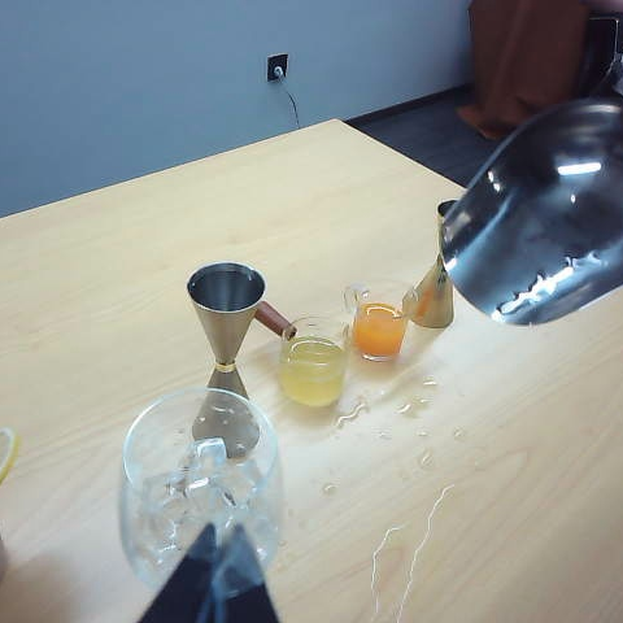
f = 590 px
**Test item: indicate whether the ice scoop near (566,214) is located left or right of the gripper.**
It's right for the ice scoop near (566,214).

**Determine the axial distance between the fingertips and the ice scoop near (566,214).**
Roughly 8.7 in ahead of the tips.

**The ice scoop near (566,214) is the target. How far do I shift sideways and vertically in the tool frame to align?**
Go 6.0 in right and 0.9 in down.

